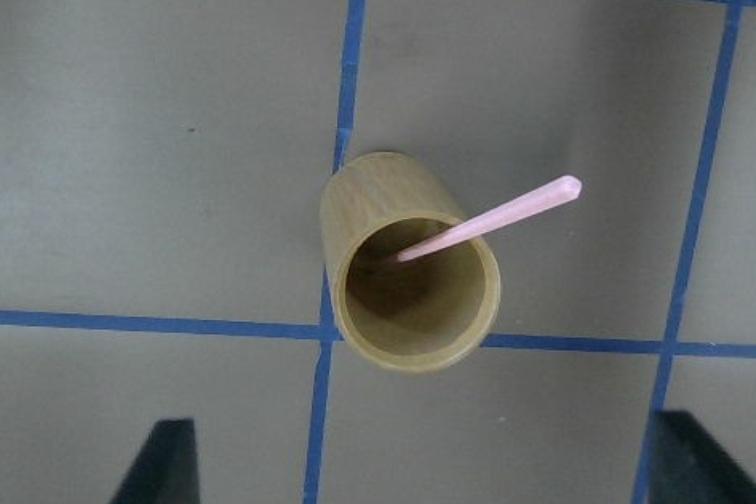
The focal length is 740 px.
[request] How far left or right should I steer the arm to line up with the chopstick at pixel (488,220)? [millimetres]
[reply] 40 mm right
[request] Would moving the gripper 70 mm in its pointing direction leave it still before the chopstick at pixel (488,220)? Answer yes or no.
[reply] Yes
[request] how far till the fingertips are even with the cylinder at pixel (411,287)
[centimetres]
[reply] Around 27.3 cm
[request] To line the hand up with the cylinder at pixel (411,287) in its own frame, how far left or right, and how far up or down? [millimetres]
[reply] 16 mm right / 41 mm down
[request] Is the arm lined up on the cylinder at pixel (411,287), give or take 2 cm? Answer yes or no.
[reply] No
